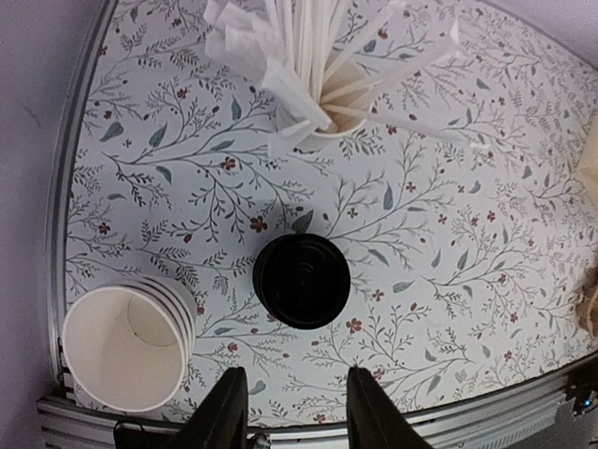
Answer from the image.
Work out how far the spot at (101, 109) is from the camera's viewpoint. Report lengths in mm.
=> It's about 326 mm away.
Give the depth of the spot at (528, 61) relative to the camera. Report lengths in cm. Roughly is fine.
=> 45 cm from the camera.
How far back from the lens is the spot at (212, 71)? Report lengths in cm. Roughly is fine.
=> Estimated at 35 cm.
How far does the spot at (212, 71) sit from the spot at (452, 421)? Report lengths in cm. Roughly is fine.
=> Approximately 59 cm.
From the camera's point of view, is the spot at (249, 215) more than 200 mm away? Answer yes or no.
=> yes
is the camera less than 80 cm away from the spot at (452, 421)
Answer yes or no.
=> yes
